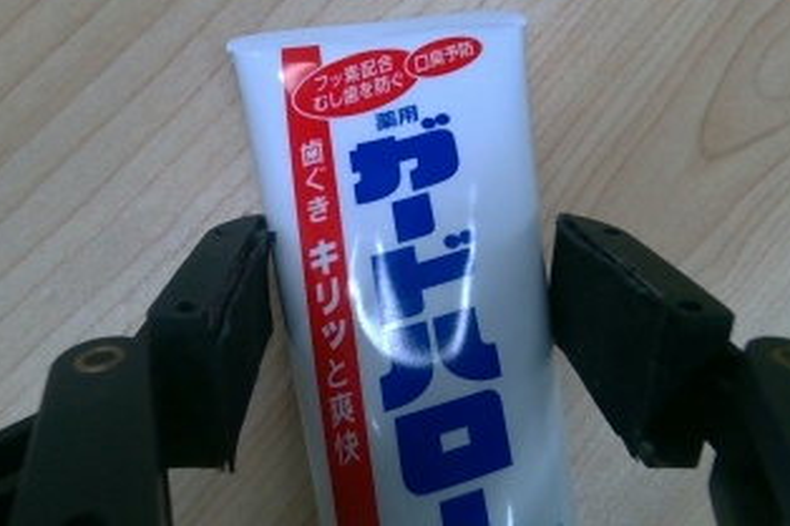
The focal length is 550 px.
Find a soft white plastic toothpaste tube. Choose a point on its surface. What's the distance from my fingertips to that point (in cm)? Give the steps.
Where the fingertips would meet: pixel (399, 260), depth ≈ 11.4 cm
Soft white plastic toothpaste tube: pixel (386, 104), depth ≈ 10.3 cm
Forward = object depth − fingertip depth = 10.3 − 11.4 = -1.1 cm
Right of the fingertips ≈ -0.3 cm
Down from the fingertips ≈ -3.0 cm
Straight-line distance = √(forward² + right² + down²) = √((-1.1)² + (-0.3)² + (-3.0)²) = 3.2 cm
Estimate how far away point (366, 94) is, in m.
0.103
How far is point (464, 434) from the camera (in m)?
0.089
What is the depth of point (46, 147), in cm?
11.5
